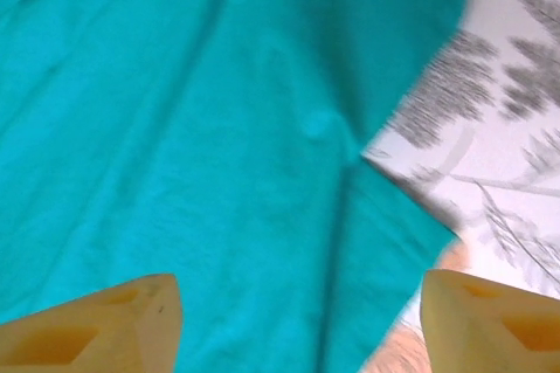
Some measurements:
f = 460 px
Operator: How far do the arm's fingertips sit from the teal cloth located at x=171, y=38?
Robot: 21.0 centimetres
